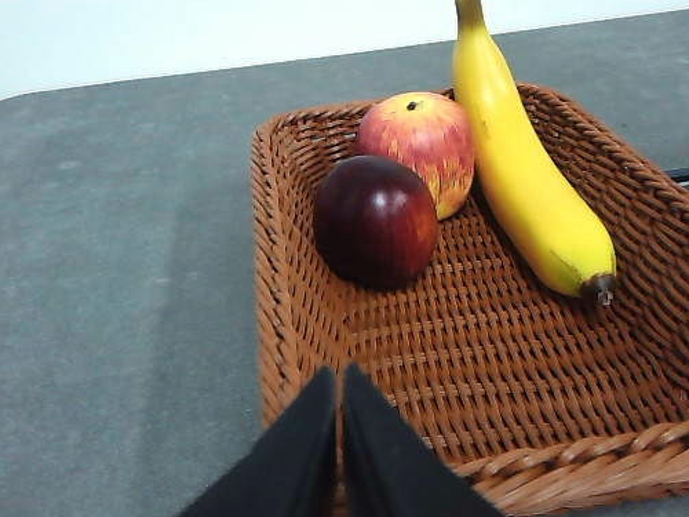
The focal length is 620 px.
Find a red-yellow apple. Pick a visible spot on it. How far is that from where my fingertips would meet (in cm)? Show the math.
Where the fingertips would meet: at (344, 384), depth ≈ 12.3 cm
Red-yellow apple: at (419, 130), depth ≈ 33.8 cm
Ahead = object depth - fingertip depth = 33.8 - 12.3 = 21.5 cm
Right of the fingertips ≈ 4.2 cm
Down from the fingertips ≈ -8.6 cm
Distance = sqrt(ahead^2 + right^2 + down^2) = sqrt(21.5^2 + 4.2^2 + (-8.6)^2) = 23.5 cm
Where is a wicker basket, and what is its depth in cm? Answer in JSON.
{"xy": [560, 401], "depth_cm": 25.6}
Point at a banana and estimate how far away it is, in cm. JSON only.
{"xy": [551, 225], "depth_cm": 29.9}
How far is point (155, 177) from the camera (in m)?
0.48
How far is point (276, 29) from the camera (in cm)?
68.3
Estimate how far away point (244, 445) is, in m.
0.26
